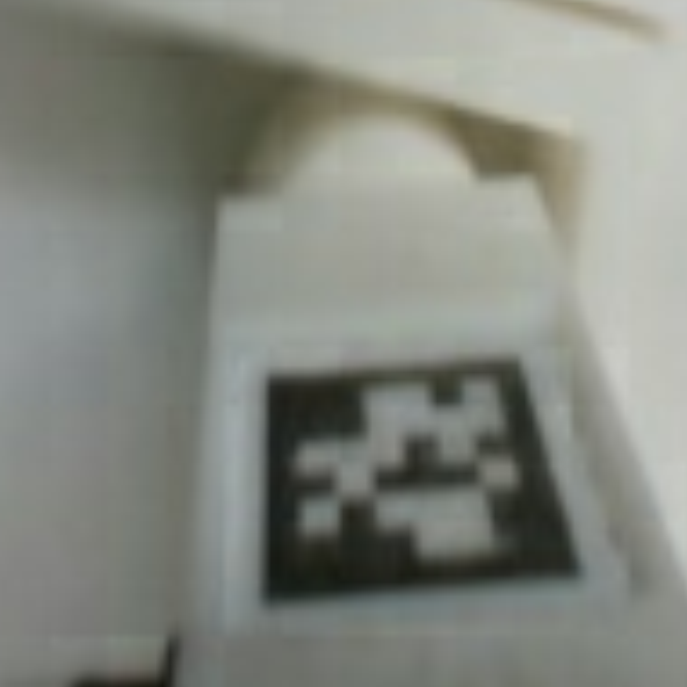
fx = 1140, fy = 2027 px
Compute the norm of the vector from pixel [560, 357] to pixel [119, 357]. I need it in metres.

0.071 m

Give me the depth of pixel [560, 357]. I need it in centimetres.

8.7 cm

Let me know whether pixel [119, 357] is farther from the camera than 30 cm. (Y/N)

N

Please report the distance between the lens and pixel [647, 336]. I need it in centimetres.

12.0 cm

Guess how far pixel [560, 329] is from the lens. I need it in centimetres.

8.9 cm

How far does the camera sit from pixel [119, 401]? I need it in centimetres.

14.3 cm

